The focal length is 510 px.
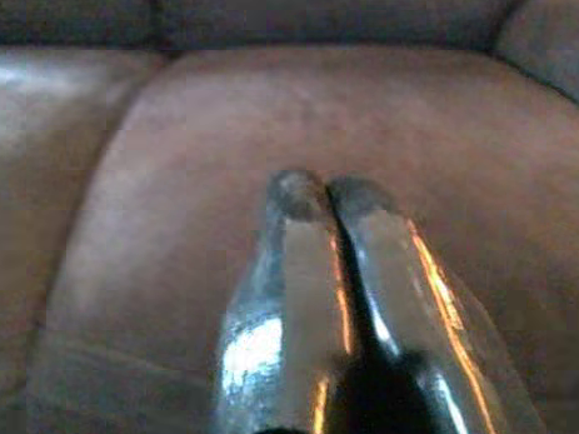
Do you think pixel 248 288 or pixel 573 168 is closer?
pixel 248 288

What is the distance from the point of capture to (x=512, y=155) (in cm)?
39.4

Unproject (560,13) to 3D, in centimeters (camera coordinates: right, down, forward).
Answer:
(32.6, -24.6, 60.4)

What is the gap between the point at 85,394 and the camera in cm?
30.5

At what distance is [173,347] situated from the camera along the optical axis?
306 mm

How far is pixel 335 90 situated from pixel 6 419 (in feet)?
1.21

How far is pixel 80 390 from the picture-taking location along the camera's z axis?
0.30 m

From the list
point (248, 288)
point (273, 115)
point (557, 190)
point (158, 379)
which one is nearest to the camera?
point (248, 288)

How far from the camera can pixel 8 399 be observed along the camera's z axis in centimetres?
30.6

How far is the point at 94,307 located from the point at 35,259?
62 millimetres

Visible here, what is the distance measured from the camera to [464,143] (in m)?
0.40

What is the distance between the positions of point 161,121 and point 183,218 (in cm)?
13.9

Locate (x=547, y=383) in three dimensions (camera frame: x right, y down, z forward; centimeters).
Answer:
(14.9, 9.6, 30.5)

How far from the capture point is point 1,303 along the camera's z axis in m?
0.32

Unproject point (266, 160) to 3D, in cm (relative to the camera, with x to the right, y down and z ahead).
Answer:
(-1.8, -4.4, 38.4)

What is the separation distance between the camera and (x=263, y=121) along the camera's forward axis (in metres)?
0.43

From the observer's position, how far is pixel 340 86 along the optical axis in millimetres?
487

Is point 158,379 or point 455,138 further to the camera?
point 455,138

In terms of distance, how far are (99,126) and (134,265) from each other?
188 millimetres

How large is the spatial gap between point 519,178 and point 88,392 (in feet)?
1.07

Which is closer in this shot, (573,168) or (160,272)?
(160,272)

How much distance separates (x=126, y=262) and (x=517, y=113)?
0.36 metres

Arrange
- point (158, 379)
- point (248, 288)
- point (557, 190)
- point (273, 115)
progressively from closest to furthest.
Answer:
point (248, 288) → point (158, 379) → point (557, 190) → point (273, 115)
